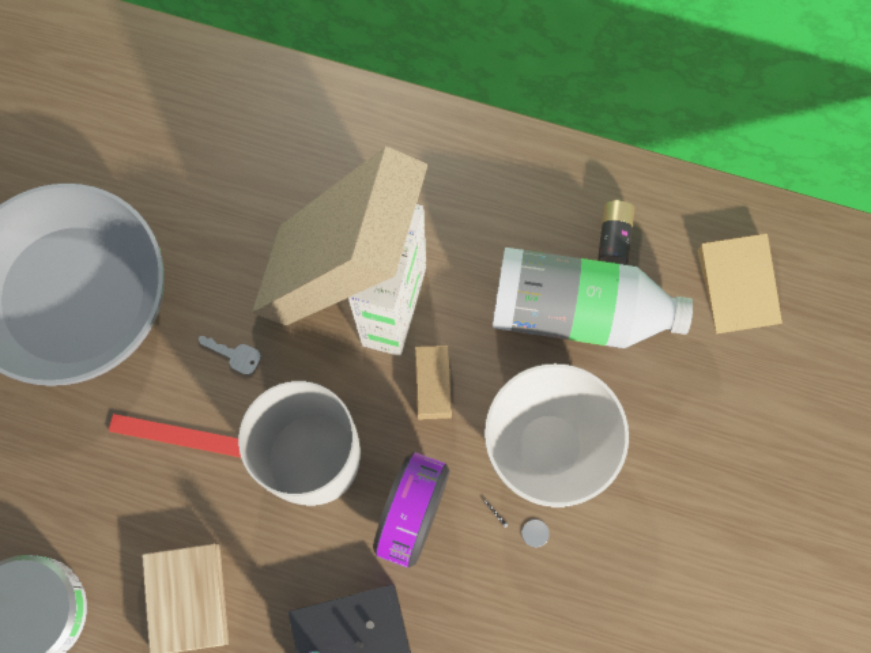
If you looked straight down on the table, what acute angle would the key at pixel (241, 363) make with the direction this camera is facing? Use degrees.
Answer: 63 degrees
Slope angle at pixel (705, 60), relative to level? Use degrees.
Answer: 90 degrees
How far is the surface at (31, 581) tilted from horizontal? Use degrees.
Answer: 0 degrees
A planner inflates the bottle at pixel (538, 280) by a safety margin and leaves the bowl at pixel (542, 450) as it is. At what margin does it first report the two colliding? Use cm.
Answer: 3.2 cm
